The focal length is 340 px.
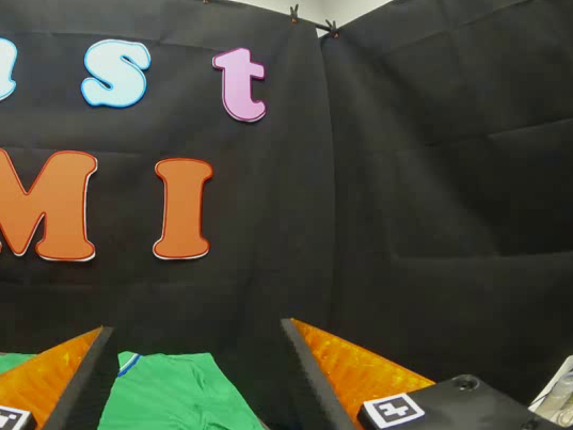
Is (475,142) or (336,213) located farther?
(336,213)

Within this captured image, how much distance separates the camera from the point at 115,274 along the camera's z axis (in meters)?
0.752

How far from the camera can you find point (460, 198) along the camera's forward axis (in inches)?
36.17

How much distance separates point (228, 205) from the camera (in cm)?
94.2

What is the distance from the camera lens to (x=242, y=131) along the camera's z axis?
98.7 centimetres

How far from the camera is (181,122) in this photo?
87.4cm

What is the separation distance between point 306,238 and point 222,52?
738mm

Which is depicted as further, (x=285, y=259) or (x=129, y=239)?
(x=285, y=259)

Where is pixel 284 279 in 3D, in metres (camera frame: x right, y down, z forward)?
(0.000, 0.228, 1.059)

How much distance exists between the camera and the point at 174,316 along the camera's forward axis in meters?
0.842

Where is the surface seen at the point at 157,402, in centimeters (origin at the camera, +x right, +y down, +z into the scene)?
(-17.9, 35.9, 45.1)

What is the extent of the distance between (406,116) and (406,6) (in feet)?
1.666

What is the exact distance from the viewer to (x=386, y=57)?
1.097 metres

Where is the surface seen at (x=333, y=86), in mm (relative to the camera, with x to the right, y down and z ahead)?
(211, -568, 1277)

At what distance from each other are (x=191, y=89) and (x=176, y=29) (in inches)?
10.78

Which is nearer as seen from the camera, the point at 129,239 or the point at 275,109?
the point at 129,239

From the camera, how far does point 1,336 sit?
57.9cm

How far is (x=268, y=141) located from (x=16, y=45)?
2.714 ft

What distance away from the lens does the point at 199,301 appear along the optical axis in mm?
882

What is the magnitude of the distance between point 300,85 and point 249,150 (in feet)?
1.243

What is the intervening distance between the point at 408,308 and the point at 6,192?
1.167 meters
